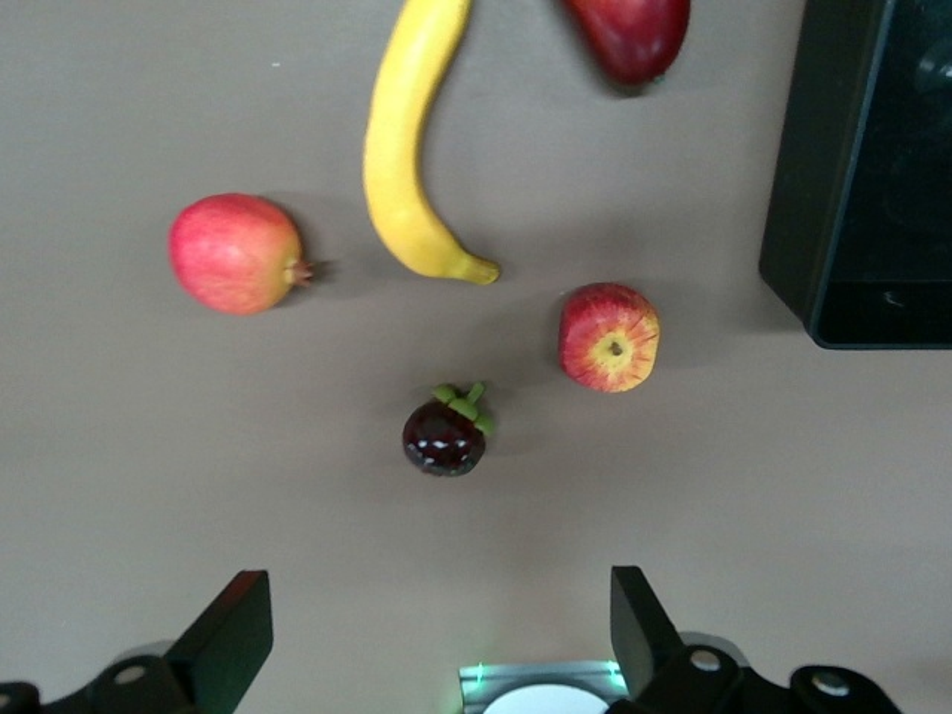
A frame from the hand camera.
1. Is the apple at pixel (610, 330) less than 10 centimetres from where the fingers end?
No
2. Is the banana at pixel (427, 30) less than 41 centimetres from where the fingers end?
Yes
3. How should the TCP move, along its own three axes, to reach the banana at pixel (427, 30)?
Left 1.9 centimetres; up 23.2 centimetres; forward 17.4 centimetres
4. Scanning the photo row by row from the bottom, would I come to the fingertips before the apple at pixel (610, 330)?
Yes
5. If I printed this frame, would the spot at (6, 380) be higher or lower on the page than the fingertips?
Higher
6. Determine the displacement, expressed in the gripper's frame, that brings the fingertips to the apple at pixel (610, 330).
Right 9.1 centimetres; up 6.5 centimetres; forward 20.1 centimetres
